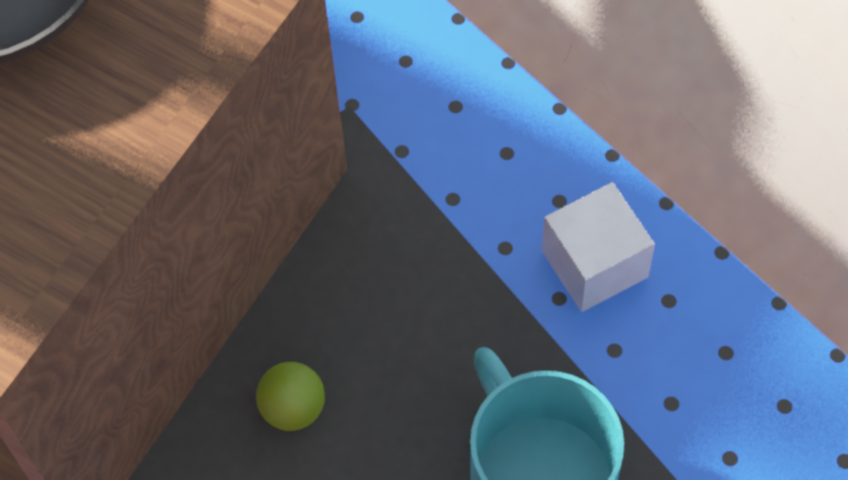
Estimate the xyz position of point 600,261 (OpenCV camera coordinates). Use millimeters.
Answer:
(111, 14, 1181)

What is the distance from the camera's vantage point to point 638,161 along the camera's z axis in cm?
170.4

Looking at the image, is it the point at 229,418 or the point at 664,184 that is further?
the point at 664,184

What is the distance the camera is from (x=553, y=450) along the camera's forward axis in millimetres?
1176

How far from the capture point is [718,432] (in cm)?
118.3

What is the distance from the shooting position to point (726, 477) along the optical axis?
117.0 cm

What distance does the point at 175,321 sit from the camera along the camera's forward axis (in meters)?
1.118

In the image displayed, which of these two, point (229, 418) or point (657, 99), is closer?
point (229, 418)

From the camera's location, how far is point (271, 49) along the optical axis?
104.6 cm

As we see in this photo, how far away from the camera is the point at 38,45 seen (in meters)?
0.996

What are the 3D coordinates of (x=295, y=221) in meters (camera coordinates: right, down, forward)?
(-0.084, -0.012, 1.226)

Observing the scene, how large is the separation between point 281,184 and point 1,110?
20.7cm

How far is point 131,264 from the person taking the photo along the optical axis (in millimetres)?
1016

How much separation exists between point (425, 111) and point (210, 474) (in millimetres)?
293

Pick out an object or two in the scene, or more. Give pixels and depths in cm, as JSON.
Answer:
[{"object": "ball", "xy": [290, 396], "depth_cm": 115.6}, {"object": "mug", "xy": [542, 427], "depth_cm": 118.2}]

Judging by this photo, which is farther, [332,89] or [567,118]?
[567,118]

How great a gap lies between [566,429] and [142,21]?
37.1 centimetres

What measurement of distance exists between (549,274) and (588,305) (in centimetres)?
3.5
